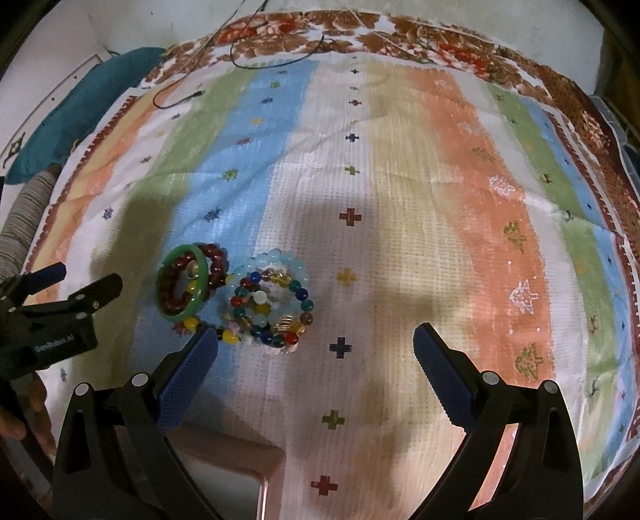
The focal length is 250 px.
1. Between pixel (331,66) and the striped bedspread at (400,192), what's the distance (inches)?
14 inches
2. How far away does pixel (312,149) sit from the point where this was shot (inches)?
10 inches
3. Can you tell how far the striped bedspread at (400,192) is from the camera (inches)?
9 inches
4. Need the farther of pixel (238,255) and pixel (331,66) from the camera.
pixel (331,66)
5. Does pixel (403,391) lie farther from the camera than pixel (438,162)?
no
6. i need the depth for pixel (308,320)
(Unit: inches)
7 inches
7. Between pixel (362,370) and pixel (308,320), what's the distance (inches)?
2 inches
